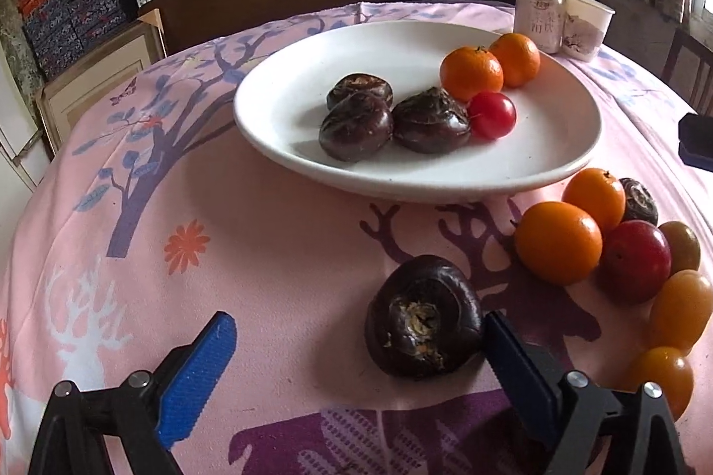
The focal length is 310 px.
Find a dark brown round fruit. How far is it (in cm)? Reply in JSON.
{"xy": [424, 315], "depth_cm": 10.2}
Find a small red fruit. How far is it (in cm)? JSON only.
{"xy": [491, 111], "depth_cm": 15.7}
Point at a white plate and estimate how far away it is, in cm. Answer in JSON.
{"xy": [279, 104], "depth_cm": 20.5}
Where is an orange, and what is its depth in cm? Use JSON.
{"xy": [558, 241], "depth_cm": 10.4}
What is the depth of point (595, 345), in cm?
10.0
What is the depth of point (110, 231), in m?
0.169
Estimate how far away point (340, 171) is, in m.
0.121
